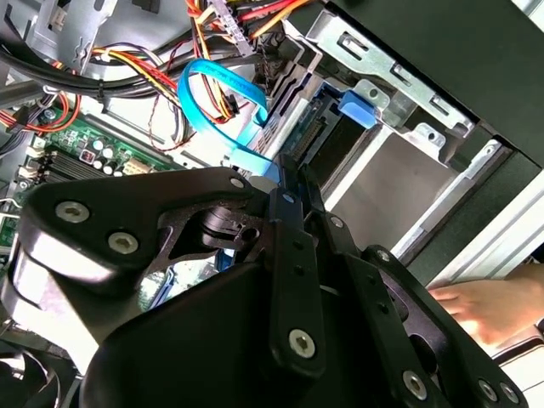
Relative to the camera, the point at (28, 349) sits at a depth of 32 cm.
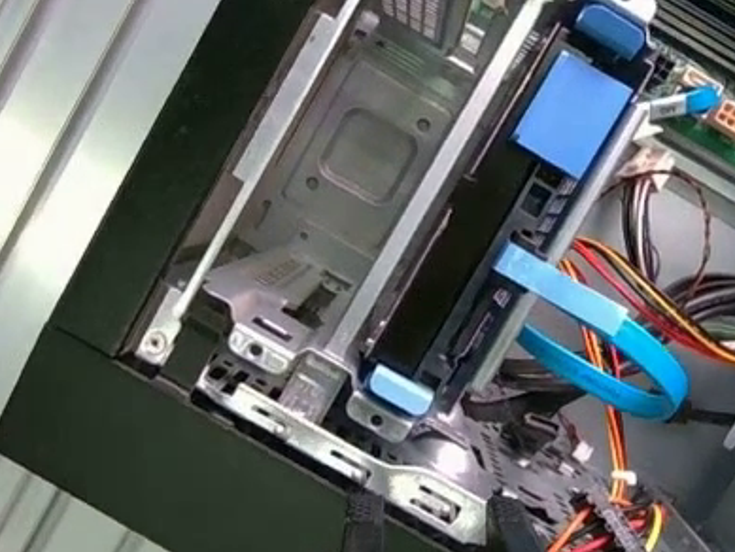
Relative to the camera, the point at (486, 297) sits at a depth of 19 cm.
